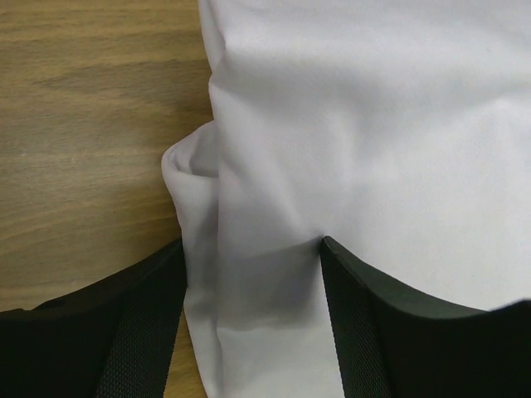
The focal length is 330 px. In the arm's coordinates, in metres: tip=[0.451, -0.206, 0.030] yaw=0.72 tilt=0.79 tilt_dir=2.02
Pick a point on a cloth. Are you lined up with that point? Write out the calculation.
Cloth: pixel (369, 128)
Going straight down, the gripper lands at: (253, 243)
Offset right in the image ≈ 0.047 m
Offset up in the image ≈ 0.051 m
Image right, in the arm's axes = (cos(yaw), sin(yaw)) = (cos(0.72), sin(0.72)) = (0.752, 0.659)
Image up, in the arm's axes = (-sin(yaw), cos(yaw)) = (-0.659, 0.752)
Move = offset right · image right + offset up · image up = 0.047 · (0.752, 0.659) + 0.051 · (-0.659, 0.752) = (0.002, 0.069) m
Target = tip + move = (0.451, -0.206) + (0.002, 0.069) = (0.453, -0.137) m
Length of the move = √(0.002² + 0.069²) = 0.069 m
Lined up (within 0.02 m)? 0.069 ≥ 0.02, so no
